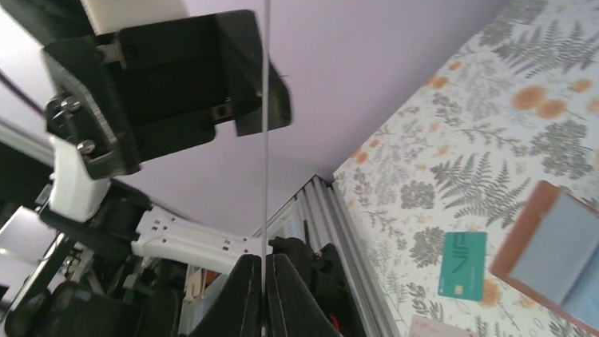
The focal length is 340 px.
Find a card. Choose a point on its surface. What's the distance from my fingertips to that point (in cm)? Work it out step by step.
Where the fingertips would meet: pixel (268, 270), depth: about 9.5 cm
Card: pixel (463, 260), depth: about 42.7 cm
Forward = object depth - fingertip depth = 42.7 - 9.5 = 33.2 cm
Right of the fingertips: about 25.2 cm
Down from the fingertips: about 10.7 cm
Distance = sqrt(forward^2 + right^2 + down^2) = sqrt(33.2^2 + 25.2^2 + 10.7^2) = 43.0 cm
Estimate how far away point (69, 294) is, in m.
2.099
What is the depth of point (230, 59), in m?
0.174
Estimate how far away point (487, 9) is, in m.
0.642
